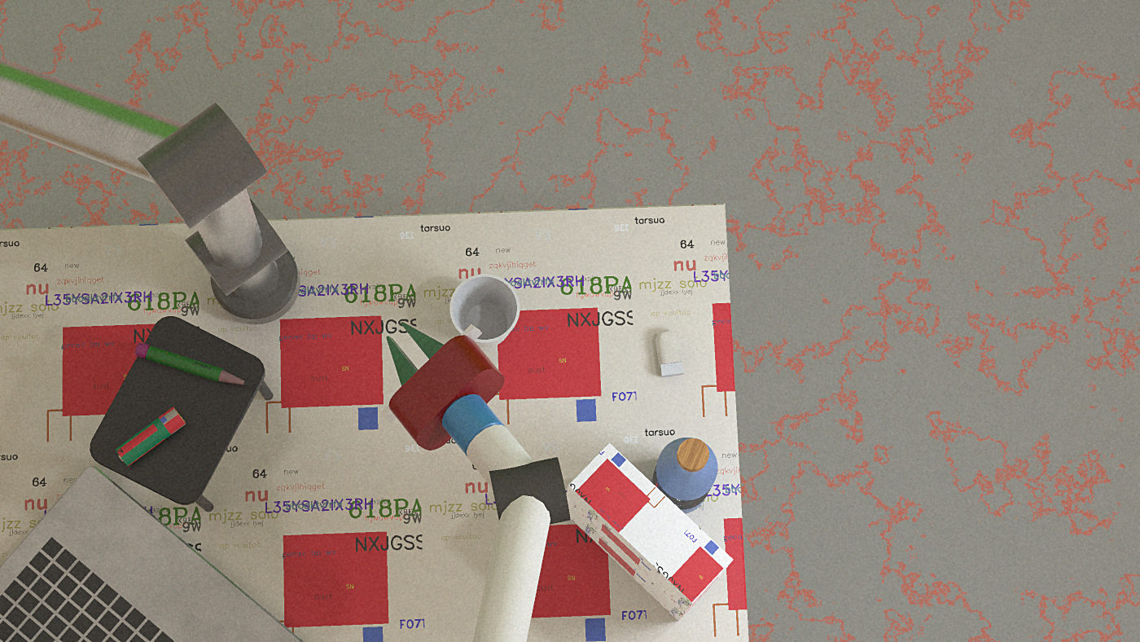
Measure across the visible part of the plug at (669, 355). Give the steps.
Real span ≈ 4.7 cm
Edges: (666, 331), (672, 376)
Apparent span = √((672 − 666)² + (376 − 331)²) = 45 px
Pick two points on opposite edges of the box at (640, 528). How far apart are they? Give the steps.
Real span ≈ 16.2 cm
Edges: (581, 472), (706, 590)
Apparent span = √((706 − 581)² + (590 − 472)²) = 172 px
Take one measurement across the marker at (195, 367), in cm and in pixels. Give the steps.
Real span ≈ 11.9 cm
Edges: (136, 348), (250, 385)
Apparent span = √((250 − 136)² + (385 − 348)²) = 120 px
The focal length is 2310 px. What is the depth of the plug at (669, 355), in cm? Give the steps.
Distance from the camera = focal length × real span ÷ apparent span = 2310 × 4.7 ÷ 45 = 241.3 cm
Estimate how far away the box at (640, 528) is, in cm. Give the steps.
Distance from the camera = focal length × real span ÷ apparent span = 2310 × 16.2 ÷ 172 = 217.6 cm
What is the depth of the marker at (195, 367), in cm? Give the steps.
Distance from the camera = focal length × real span ÷ apparent span = 2310 × 11.9 ÷ 120 = 229.1 cm
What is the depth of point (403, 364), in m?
2.146
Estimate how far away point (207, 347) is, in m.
2.300
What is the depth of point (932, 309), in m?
3.170
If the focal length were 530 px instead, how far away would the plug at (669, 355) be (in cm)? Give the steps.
Distance from the camera = focal length × real span ÷ apparent span = 530 × 4.7 ÷ 45 = 55.4 cm
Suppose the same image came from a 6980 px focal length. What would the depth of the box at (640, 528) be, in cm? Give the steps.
Distance from the camera = focal length × real span ÷ apparent span = 6980 × 16.2 ÷ 172 = 657.4 cm
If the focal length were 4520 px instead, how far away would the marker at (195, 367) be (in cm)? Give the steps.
Distance from the camera = focal length × real span ÷ apparent span = 4520 × 11.9 ÷ 120 = 448.2 cm
